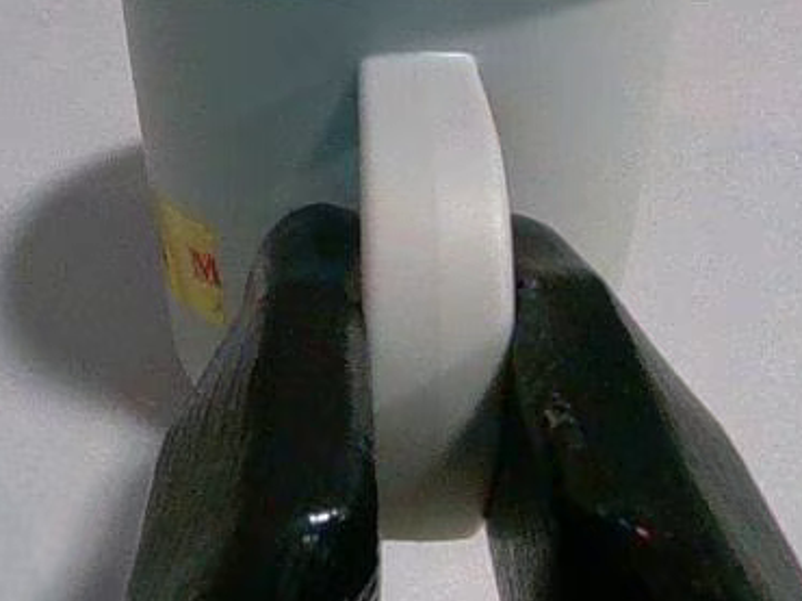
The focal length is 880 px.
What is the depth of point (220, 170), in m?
0.121
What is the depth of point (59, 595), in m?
0.117
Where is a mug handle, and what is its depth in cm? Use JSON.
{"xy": [434, 194], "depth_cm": 7.4}
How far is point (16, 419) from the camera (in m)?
0.140
